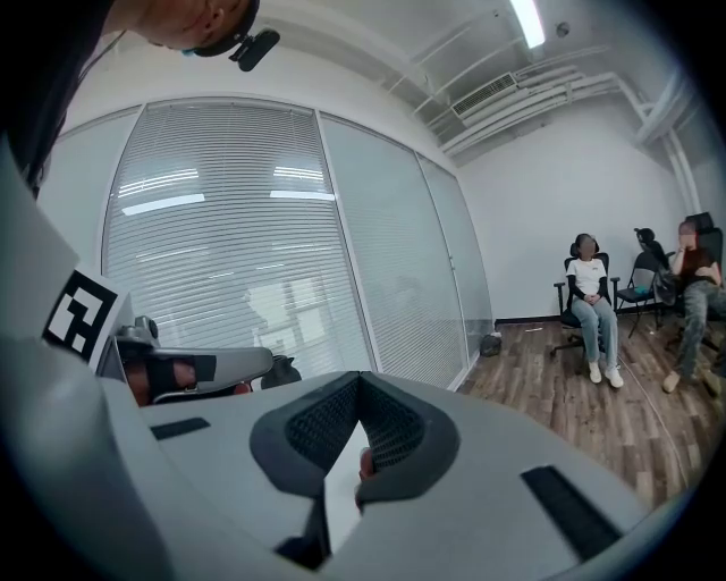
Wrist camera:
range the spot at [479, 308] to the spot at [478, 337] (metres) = 0.34
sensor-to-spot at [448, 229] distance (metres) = 1.52
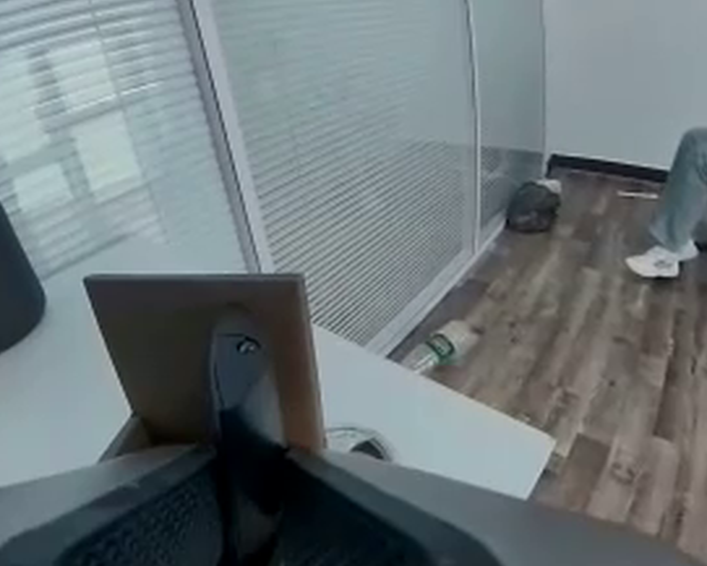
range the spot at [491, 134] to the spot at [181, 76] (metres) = 1.30
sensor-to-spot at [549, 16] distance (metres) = 1.82
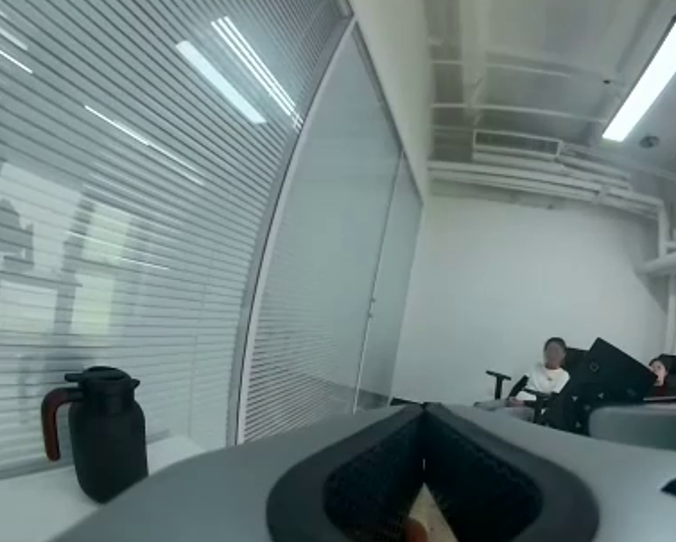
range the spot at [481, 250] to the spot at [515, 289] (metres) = 0.56
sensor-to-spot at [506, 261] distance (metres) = 2.44
